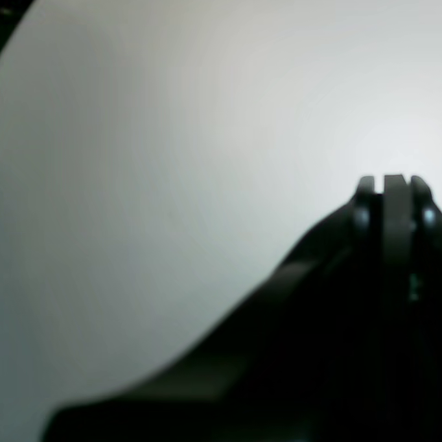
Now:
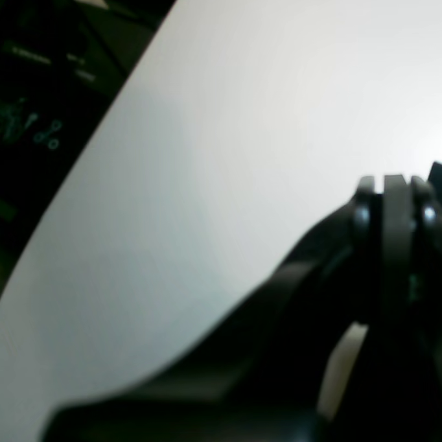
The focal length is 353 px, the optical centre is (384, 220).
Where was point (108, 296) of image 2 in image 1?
out of view
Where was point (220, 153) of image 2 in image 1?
[55, 229]
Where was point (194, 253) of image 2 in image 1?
[15, 368]
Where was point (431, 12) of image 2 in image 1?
[327, 48]
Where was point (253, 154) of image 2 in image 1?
[99, 230]
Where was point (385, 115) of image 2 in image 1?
[268, 177]
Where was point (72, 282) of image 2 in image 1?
out of view
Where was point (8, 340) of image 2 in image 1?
out of view
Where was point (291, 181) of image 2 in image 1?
[147, 265]
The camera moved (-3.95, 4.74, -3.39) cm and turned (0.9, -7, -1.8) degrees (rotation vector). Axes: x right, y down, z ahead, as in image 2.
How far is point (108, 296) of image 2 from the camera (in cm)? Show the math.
In image 1: out of view, so can't triangulate
Estimated depth ≈ 21.3 cm
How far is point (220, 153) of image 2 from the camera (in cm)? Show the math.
In image 1: (55, 229)
Lens distortion: too large to triangulate
Estimated depth ≈ 23.6 cm
